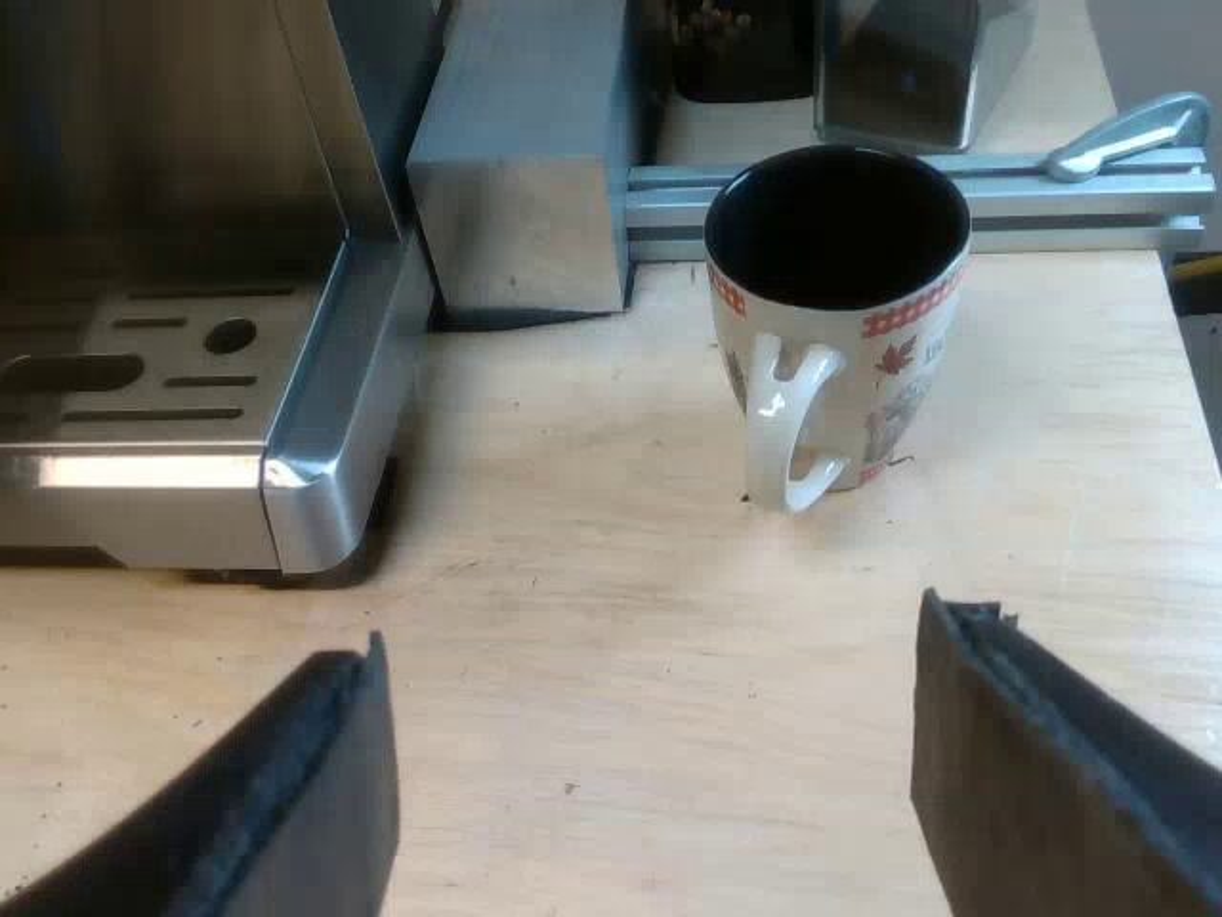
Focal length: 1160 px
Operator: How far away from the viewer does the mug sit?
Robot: The picture puts the mug at a depth of 0.342 metres.
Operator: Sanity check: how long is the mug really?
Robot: The maximum extent of the mug is roughly 0.115 metres.
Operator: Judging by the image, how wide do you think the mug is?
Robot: The mug is roughly 0.074 metres across.
